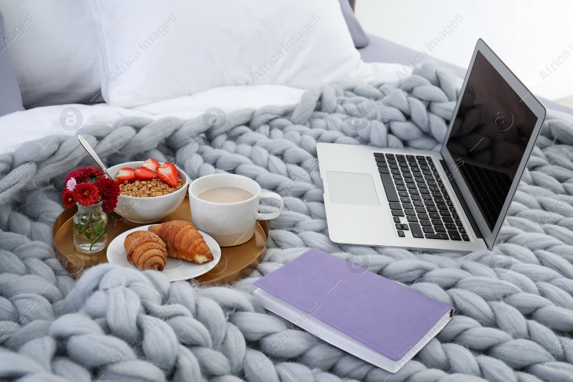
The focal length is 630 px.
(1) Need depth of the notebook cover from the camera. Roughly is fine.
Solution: 29 inches
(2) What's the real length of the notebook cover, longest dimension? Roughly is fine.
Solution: 8 inches
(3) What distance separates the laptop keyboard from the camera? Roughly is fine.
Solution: 37 inches
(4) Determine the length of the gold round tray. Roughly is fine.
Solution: 11 inches
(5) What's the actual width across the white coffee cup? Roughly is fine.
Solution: 4 inches
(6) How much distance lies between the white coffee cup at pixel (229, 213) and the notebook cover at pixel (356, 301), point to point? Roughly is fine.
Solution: 8 inches
